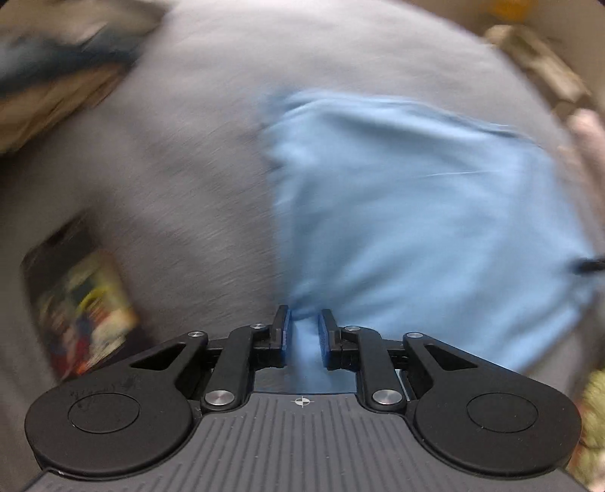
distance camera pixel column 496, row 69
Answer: 23.9 inches
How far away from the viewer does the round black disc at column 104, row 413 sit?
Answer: 1.9 inches
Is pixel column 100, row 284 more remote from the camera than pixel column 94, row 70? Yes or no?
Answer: no
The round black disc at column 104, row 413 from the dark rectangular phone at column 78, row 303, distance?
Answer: 5.1 inches
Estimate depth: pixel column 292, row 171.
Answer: 7.3 inches
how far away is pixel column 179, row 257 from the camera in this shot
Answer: 6.6 inches
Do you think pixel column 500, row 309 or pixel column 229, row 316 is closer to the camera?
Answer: pixel column 229, row 316
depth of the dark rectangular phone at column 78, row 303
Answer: 5.4 inches
